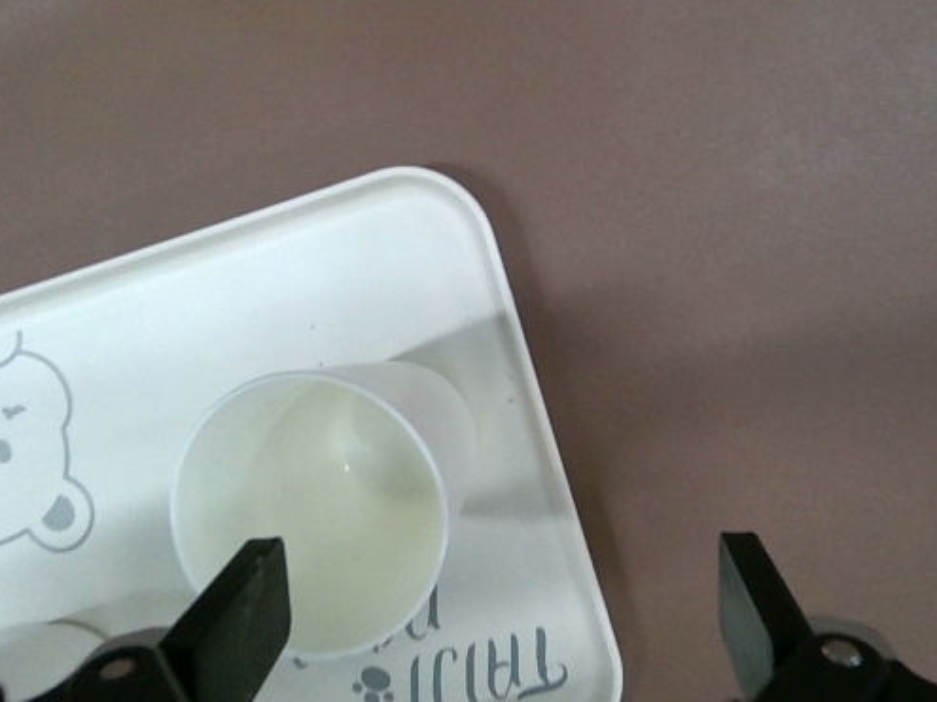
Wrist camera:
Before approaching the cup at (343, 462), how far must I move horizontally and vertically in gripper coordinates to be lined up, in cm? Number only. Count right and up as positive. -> (-6.6, -2.1)
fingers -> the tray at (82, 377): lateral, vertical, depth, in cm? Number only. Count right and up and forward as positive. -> (-17.3, 0.7, 12.6)
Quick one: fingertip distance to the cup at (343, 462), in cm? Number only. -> 13.0
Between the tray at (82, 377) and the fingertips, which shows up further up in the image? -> the tray at (82, 377)
